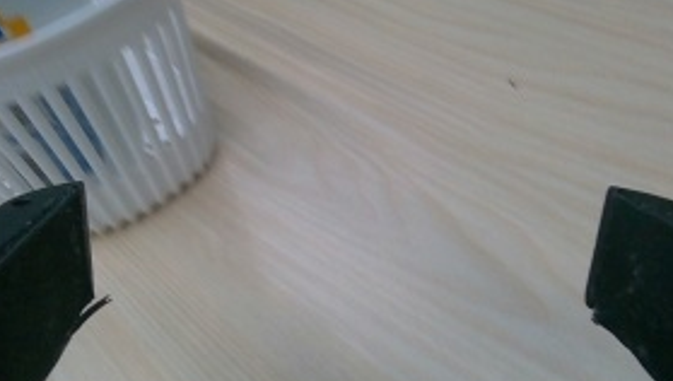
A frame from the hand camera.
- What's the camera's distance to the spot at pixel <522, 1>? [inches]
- 12.0 in.
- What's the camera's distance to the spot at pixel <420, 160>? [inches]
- 9.4 in.
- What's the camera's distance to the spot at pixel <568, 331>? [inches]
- 7.4 in.
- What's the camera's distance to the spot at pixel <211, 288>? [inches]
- 8.1 in.
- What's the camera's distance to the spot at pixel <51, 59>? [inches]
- 6.0 in.
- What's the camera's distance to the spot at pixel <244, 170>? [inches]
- 9.6 in.
